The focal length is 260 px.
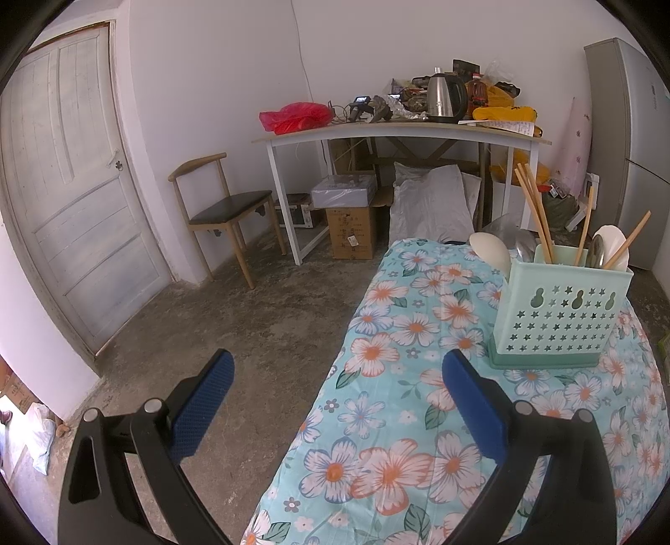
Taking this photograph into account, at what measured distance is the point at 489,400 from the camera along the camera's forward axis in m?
0.07

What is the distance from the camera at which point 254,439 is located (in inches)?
26.14

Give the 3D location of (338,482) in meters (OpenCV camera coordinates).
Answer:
(0.003, 0.184, 0.186)

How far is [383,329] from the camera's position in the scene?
33.4 centimetres

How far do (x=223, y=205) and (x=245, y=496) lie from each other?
132.0 centimetres

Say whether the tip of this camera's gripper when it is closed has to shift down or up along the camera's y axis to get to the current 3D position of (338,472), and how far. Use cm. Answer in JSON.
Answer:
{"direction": "down", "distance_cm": 14.4}

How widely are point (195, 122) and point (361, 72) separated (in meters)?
1.37

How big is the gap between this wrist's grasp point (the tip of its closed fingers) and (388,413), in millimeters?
154

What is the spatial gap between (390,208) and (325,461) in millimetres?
1237

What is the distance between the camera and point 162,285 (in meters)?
1.42

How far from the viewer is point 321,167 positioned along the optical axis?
2237mm

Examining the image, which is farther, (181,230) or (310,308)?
(181,230)

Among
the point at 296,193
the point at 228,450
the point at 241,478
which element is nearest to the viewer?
the point at 241,478

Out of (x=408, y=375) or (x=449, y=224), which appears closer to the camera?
(x=408, y=375)

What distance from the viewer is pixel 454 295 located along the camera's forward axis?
36.8cm

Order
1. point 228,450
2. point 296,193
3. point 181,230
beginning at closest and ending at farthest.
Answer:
point 228,450 < point 181,230 < point 296,193

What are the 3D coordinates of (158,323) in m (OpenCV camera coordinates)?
(-0.975, 0.223, 1.173)

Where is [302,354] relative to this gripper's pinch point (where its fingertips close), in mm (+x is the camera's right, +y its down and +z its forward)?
(-119, 231, 797)

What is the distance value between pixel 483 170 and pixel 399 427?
1574 mm

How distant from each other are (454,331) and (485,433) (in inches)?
10.71

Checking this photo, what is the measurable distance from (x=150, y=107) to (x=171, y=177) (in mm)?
448

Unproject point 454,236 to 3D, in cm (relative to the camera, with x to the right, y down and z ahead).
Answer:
(68.4, -26.5, 135.3)

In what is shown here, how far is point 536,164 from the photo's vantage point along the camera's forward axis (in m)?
0.59

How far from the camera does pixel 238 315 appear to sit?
1.15m

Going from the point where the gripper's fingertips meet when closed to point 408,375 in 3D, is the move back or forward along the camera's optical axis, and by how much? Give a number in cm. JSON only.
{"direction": "forward", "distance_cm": 13.7}

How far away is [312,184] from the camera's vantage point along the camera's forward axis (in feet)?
7.25

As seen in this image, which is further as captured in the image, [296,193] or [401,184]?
[296,193]
